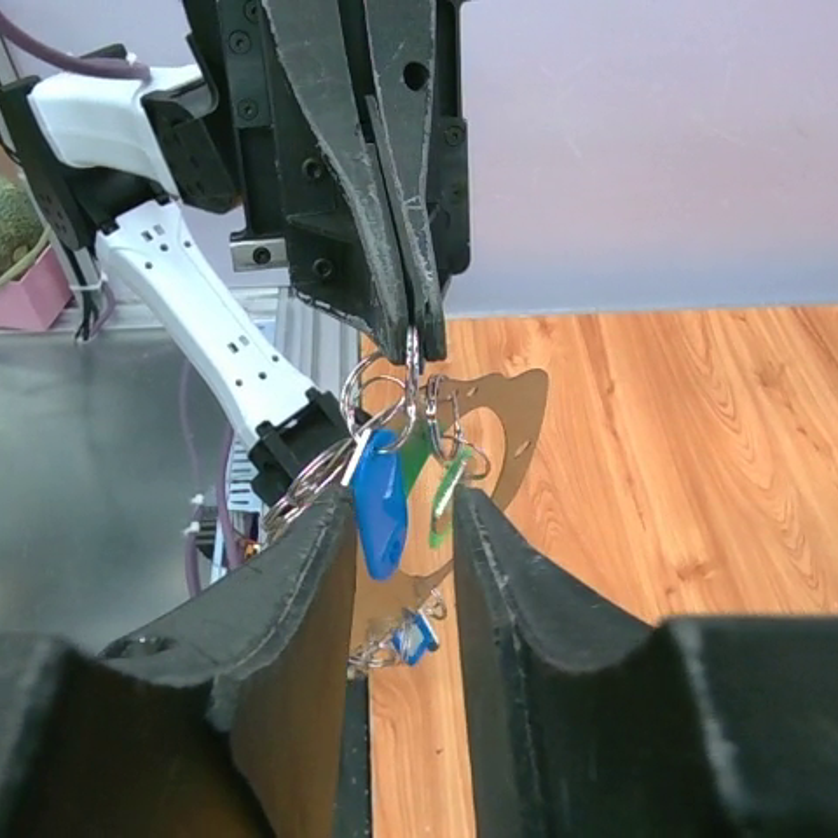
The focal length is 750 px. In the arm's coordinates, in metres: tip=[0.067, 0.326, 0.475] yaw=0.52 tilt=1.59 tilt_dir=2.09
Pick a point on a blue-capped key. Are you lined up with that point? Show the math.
Blue-capped key: pixel (381, 514)
Spot straight below the gripper: below the picture
Gap right in the picture ≈ 0.000 m
Gap up in the picture ≈ 0.012 m
Picture right, in the arm's axes = (cos(yaw), sin(yaw)) = (cos(0.52), sin(0.52)) = (0.868, 0.497)
Picture up, in the arm's axes = (-sin(yaw), cos(yaw)) = (-0.497, 0.868)
Move = gap right * picture right + gap up * picture up = 0.000 * (0.868, 0.497) + 0.012 * (-0.497, 0.868) = (-0.006, 0.010) m
Target = tip + move = (0.067, 0.326) + (-0.006, 0.010) = (0.061, 0.336) m
Distance to move = sqrt((-0.006)^2 + 0.010^2) = 0.012 m
Lined up (within 0.02 m)? 0.012 < 0.02, so yes
